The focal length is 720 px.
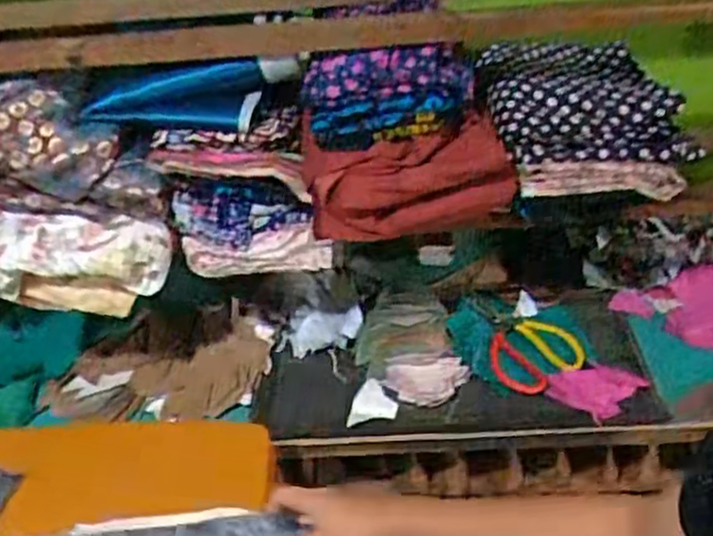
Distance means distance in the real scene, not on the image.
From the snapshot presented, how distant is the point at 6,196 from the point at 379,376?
1.703 ft

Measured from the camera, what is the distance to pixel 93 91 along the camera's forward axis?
0.790 meters

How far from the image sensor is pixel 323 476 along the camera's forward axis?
113.8 cm

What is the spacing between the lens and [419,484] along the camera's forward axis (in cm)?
112.3

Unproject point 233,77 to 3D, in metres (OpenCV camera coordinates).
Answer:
(-0.137, -0.211, 0.797)

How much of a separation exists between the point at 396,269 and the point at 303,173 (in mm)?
421

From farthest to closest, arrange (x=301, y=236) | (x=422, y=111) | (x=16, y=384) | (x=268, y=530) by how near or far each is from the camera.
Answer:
(x=16, y=384)
(x=301, y=236)
(x=422, y=111)
(x=268, y=530)

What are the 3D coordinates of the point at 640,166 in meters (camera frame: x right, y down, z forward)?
(0.326, -0.116, 0.825)

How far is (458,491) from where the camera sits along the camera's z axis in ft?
3.702

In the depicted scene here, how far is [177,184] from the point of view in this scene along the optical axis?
0.819m

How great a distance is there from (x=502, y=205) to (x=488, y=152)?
0.235ft

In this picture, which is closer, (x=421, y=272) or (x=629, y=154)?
(x=629, y=154)

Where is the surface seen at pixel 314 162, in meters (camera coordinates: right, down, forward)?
(-0.047, -0.118, 0.808)

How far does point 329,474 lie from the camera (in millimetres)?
1137

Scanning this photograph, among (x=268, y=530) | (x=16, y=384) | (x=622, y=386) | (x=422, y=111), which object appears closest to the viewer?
(x=268, y=530)

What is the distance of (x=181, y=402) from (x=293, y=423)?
16.0 centimetres

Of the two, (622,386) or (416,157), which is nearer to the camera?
(416,157)

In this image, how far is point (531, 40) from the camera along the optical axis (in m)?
0.927

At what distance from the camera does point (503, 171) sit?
2.598 feet

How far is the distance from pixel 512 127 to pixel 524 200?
3.46 inches

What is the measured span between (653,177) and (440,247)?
41.6cm

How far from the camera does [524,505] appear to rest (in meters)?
0.519

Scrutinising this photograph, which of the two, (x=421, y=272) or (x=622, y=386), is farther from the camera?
(x=421, y=272)
